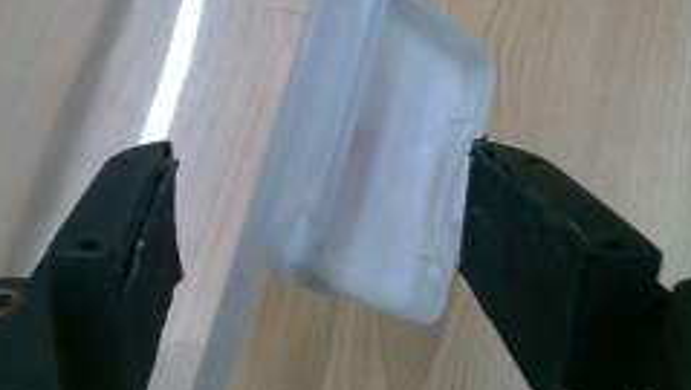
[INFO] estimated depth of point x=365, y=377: 201 mm
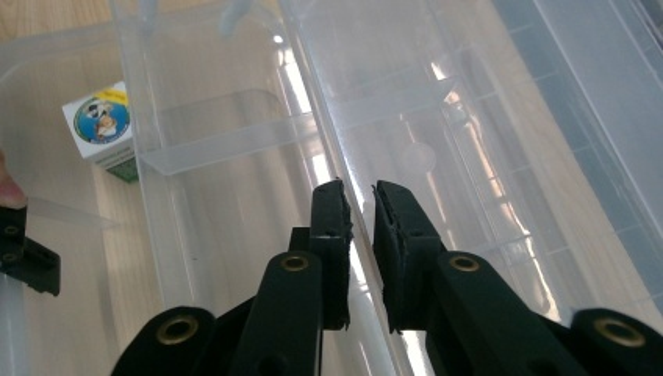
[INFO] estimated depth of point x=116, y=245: 271 mm
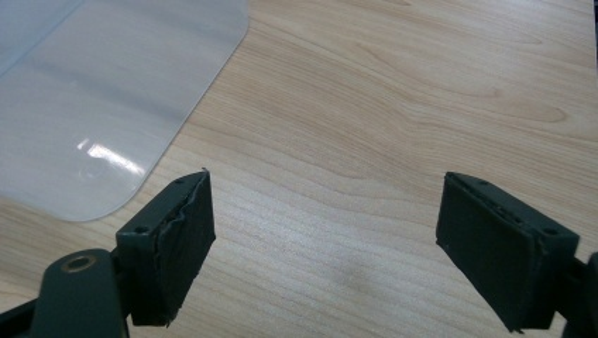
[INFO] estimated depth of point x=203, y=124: 173 mm
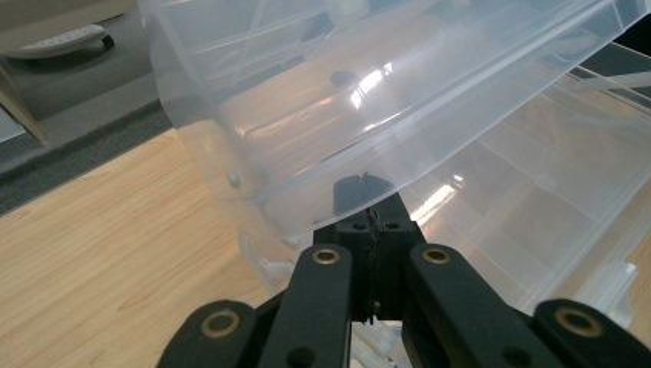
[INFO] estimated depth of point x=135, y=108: 1276 mm
